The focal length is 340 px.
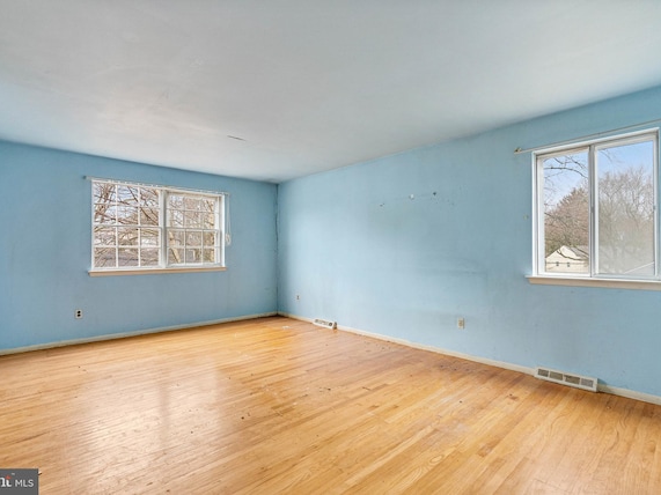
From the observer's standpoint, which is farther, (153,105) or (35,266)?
(35,266)

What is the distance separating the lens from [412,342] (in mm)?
4286

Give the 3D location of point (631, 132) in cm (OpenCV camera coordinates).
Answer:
(247, -94, 280)

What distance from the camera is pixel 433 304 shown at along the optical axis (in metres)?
4.09

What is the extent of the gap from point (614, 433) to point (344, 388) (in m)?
1.89

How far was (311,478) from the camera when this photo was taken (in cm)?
178

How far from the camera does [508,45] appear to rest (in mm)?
2127

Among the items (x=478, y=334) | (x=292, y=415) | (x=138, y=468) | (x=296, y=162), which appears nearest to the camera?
(x=138, y=468)

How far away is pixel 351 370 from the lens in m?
3.41

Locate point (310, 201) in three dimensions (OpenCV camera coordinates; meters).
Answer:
(-0.33, -0.78, 5.79)

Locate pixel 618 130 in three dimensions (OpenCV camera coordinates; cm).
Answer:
(239, -97, 283)

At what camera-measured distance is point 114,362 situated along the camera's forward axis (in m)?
3.64

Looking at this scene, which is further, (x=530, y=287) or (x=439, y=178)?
(x=439, y=178)

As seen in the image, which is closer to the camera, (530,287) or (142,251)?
(530,287)

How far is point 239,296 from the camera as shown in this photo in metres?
5.94

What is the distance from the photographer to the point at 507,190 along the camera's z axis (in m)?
3.49

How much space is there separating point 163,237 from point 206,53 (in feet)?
11.9

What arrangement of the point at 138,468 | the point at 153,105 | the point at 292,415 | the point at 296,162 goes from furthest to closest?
the point at 296,162 > the point at 153,105 > the point at 292,415 > the point at 138,468

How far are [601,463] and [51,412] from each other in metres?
3.63

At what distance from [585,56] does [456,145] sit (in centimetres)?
168

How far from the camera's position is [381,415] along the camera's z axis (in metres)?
2.47

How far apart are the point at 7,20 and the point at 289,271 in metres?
4.79

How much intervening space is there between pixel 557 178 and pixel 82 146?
5.28 meters
